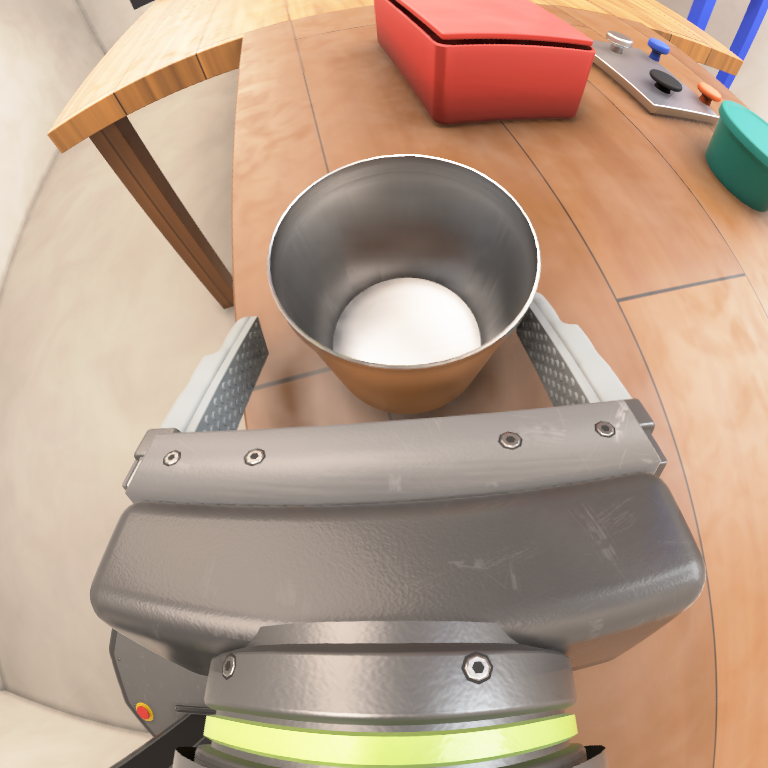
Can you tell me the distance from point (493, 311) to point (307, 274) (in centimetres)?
8.0

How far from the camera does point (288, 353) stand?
19.1cm

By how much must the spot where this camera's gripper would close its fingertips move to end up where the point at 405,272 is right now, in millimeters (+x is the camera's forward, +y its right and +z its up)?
(32, 9, 31)

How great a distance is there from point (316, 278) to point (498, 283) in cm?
7.6

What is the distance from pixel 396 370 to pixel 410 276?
108 mm

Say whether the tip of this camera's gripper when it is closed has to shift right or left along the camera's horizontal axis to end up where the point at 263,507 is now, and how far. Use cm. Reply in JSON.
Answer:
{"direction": "left", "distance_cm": 2.4}

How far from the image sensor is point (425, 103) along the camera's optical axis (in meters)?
0.243

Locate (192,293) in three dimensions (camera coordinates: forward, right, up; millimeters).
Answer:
(1119, -614, 290)

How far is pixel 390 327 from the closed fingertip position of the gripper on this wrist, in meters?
0.028

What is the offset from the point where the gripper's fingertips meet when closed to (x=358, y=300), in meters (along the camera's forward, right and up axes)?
(0.034, -0.015, 0.017)

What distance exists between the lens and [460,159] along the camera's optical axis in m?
0.230

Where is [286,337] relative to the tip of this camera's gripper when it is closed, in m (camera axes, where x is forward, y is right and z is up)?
(0.032, -0.052, -0.002)

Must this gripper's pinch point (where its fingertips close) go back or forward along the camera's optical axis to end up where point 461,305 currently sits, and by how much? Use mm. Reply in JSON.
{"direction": "forward", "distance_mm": 29}

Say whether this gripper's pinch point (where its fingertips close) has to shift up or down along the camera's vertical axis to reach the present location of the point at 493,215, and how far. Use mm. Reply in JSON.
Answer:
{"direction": "up", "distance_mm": 38}

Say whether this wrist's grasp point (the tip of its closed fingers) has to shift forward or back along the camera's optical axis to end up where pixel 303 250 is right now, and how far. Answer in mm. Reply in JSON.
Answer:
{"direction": "back", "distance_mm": 20}

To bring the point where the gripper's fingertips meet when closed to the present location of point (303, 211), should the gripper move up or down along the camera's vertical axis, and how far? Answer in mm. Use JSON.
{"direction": "up", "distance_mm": 38}

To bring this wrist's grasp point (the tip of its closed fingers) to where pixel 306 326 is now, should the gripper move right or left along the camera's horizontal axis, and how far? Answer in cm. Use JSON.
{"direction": "left", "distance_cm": 3.1}

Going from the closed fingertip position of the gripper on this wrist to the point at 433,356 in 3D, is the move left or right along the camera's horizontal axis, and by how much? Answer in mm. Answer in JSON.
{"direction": "right", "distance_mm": 21}

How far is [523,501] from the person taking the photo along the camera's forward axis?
0.194 feet

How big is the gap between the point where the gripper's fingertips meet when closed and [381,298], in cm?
3.8
